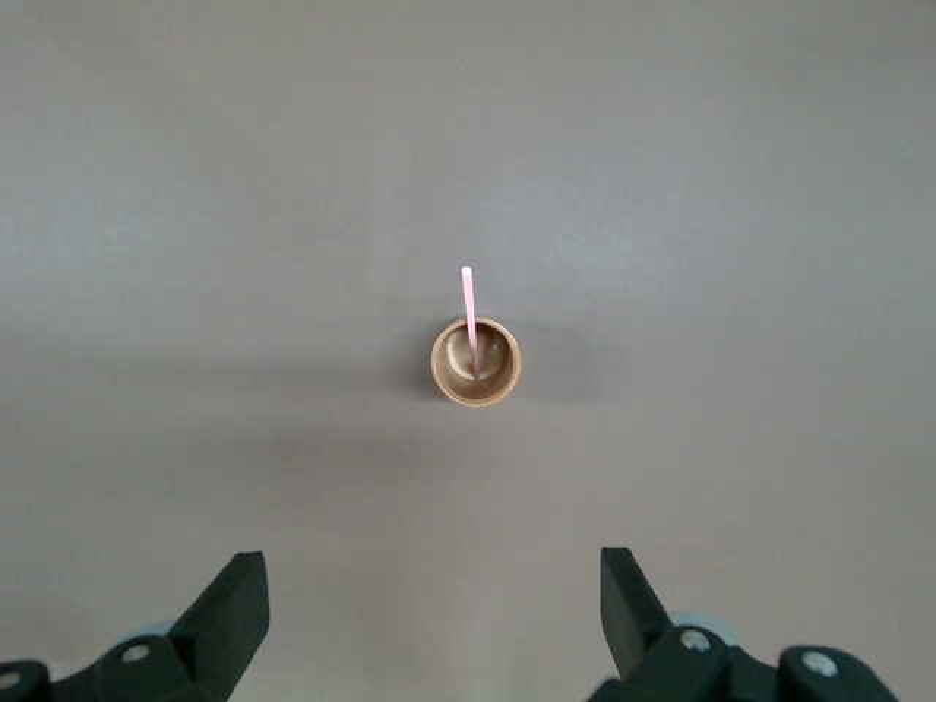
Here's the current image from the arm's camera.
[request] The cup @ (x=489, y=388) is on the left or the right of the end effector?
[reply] right
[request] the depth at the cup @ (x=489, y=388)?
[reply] 22 inches
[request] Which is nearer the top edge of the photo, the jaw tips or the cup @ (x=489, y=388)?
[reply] the cup @ (x=489, y=388)
